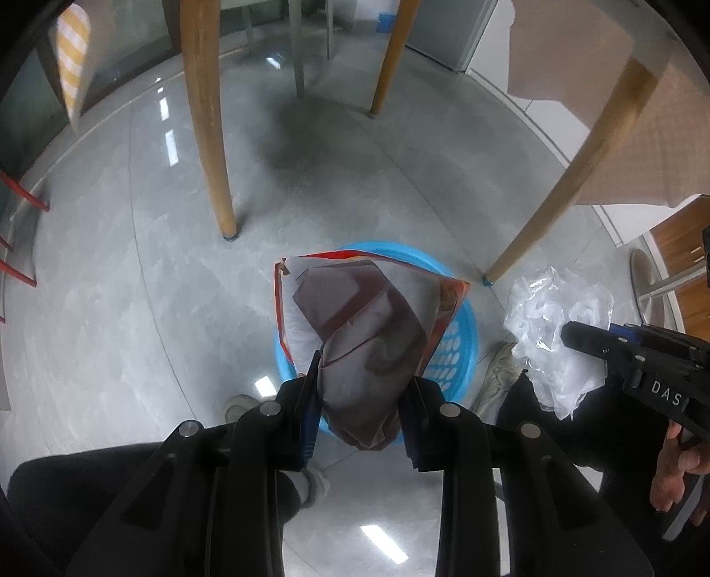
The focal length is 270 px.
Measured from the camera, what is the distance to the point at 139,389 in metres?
0.468

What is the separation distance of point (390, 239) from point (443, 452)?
2.037ft

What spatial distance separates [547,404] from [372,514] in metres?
0.533

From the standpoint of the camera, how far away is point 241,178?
2.170ft

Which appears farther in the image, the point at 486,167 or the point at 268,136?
the point at 486,167

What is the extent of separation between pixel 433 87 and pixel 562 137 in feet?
2.103

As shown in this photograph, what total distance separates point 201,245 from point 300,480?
1.872 ft

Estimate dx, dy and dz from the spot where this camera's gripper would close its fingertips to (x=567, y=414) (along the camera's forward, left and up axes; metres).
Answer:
(0.003, -0.143, -0.049)

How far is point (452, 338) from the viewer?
38.6cm

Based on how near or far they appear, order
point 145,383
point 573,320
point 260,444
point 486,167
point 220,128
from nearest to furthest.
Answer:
point 260,444, point 573,320, point 220,128, point 145,383, point 486,167

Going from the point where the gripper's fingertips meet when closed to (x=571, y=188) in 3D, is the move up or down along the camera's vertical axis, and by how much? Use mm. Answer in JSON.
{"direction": "up", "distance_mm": 198}

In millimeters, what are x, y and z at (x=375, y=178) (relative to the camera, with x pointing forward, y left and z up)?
(710, -42, 319)

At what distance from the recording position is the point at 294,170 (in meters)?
0.687

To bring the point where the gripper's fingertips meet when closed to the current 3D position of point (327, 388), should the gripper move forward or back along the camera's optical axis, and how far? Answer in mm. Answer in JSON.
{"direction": "back", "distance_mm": 33}

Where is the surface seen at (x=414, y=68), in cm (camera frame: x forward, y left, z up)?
(97.0, -26.3, 109.3)

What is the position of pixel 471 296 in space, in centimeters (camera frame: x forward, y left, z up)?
(64.3, -27.7, -0.7)

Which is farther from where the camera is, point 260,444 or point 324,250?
point 324,250

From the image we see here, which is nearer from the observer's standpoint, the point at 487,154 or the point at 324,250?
the point at 324,250

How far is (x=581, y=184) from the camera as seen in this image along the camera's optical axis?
0.287 meters

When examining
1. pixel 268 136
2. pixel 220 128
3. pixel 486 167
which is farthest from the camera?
pixel 486 167

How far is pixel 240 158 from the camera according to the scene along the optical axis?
681 millimetres

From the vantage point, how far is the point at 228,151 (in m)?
0.687

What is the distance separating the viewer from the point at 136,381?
47.3cm

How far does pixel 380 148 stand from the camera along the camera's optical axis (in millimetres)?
750

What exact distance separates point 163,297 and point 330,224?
45.7 centimetres

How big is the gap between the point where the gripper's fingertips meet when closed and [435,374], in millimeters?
314

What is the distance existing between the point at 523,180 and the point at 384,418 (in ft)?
3.409
